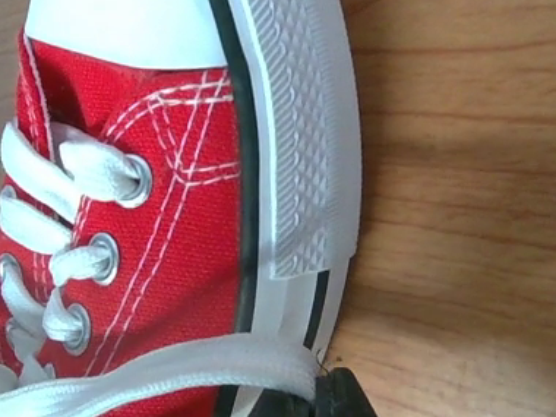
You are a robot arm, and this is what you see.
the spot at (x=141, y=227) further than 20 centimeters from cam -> no
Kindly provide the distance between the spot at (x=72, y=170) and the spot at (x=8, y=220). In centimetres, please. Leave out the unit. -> 2.6
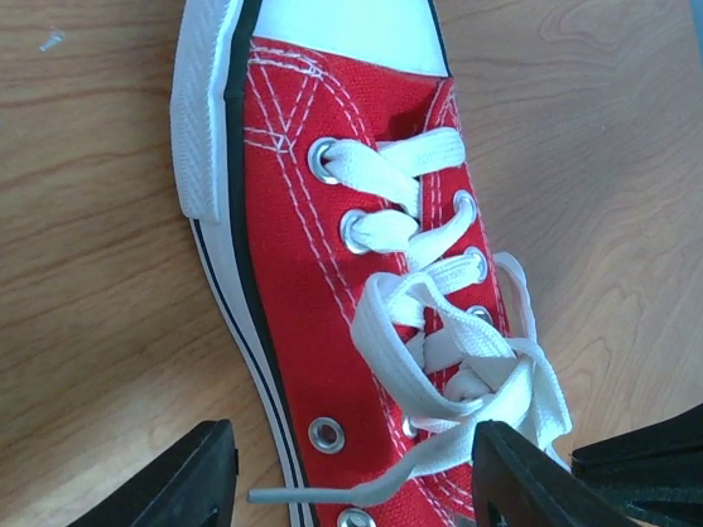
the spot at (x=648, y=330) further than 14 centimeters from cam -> yes
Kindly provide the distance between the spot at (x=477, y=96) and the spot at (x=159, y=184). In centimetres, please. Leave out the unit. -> 15.4
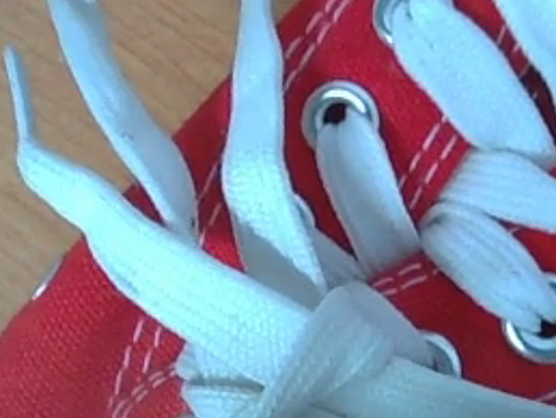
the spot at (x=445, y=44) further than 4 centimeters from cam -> yes
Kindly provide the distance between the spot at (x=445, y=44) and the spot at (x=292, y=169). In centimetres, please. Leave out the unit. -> 2.4
